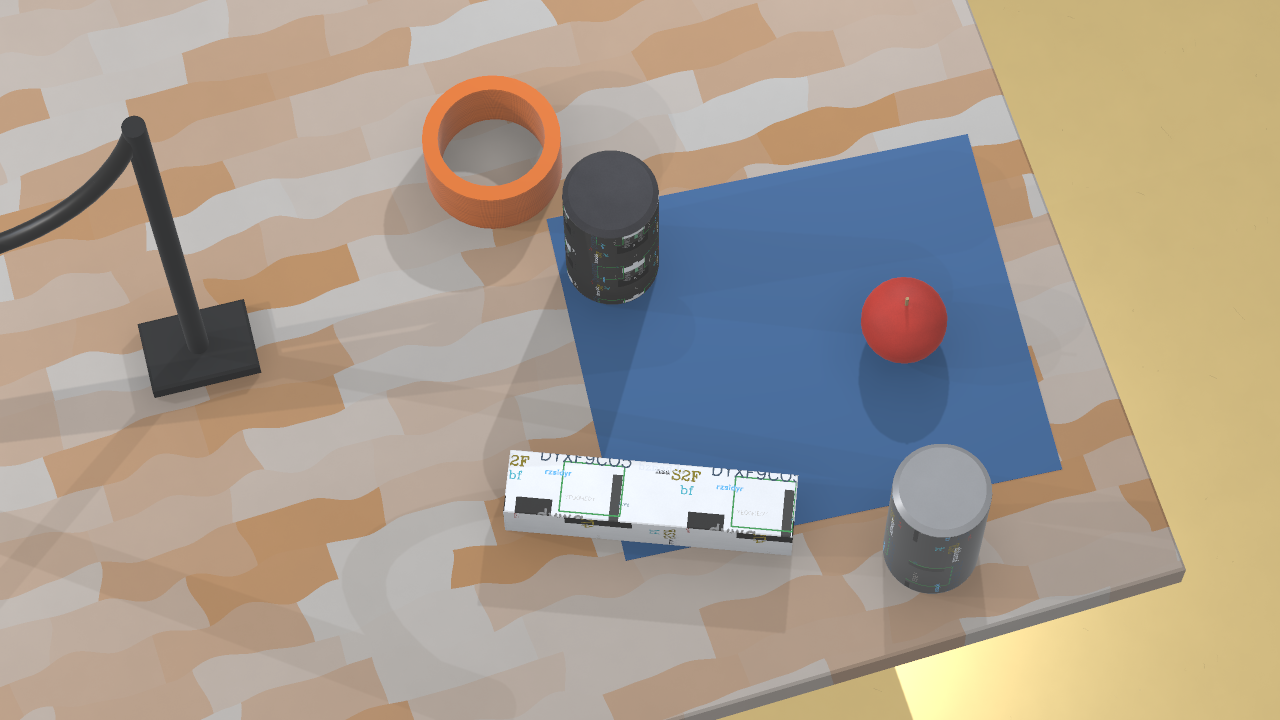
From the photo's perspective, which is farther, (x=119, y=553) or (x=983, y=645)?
(x=983, y=645)

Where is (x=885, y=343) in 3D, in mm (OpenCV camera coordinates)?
(170, -11, 2572)

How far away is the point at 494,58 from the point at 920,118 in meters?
0.313

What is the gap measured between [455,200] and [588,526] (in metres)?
0.260

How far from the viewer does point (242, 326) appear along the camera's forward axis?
2.608m

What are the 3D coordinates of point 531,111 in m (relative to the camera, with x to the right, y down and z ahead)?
(-0.077, -0.177, 2.646)

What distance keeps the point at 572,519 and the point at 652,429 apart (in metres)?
0.102

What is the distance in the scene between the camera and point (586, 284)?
2.605 metres

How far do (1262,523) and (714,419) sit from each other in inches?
43.91

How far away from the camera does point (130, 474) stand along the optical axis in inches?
101.64

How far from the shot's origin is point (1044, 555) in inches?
100.59

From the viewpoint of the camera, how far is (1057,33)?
3.765 metres

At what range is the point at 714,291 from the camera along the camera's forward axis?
263.2 cm

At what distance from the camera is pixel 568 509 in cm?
252.9

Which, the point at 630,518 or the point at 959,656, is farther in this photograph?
the point at 959,656

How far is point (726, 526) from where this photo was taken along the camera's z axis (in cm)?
252.3

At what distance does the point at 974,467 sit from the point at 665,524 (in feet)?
0.723

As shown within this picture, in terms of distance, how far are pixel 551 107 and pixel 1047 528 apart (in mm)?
460

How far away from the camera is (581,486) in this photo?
2535 millimetres

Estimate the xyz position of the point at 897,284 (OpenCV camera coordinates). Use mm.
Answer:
(179, -52, 2578)
